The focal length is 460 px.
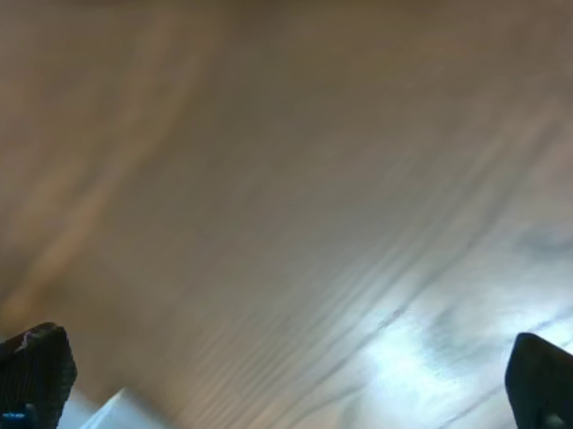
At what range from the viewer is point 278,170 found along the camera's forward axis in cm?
24.1

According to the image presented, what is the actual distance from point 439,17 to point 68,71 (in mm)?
195

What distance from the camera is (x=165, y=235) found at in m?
0.261

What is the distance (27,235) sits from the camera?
27.6 centimetres

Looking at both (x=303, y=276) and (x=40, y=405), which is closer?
(x=40, y=405)

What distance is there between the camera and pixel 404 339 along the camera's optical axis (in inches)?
10.03

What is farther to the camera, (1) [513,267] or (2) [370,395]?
(2) [370,395]

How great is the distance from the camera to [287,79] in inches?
8.98

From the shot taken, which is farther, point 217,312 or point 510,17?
point 217,312

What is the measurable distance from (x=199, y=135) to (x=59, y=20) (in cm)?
9.7

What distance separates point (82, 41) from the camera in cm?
23.9

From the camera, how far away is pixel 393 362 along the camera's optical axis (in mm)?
259

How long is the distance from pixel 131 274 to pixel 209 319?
0.174ft

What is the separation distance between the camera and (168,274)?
26.7 centimetres

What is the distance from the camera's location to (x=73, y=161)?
0.258 metres

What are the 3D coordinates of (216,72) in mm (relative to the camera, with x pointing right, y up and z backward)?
(-36, 73, -233)

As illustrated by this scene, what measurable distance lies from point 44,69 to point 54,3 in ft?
0.116

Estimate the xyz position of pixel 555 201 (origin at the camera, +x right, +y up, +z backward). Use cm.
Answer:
(13.2, 0.6, -22.4)

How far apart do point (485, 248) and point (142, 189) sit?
0.611 feet

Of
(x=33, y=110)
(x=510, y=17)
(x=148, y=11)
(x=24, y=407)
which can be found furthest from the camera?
(x=33, y=110)

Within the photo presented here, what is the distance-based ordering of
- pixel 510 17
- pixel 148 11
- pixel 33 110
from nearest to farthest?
pixel 510 17, pixel 148 11, pixel 33 110

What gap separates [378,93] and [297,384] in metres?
0.172

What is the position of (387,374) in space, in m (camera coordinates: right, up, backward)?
(0.057, -0.091, -0.262)
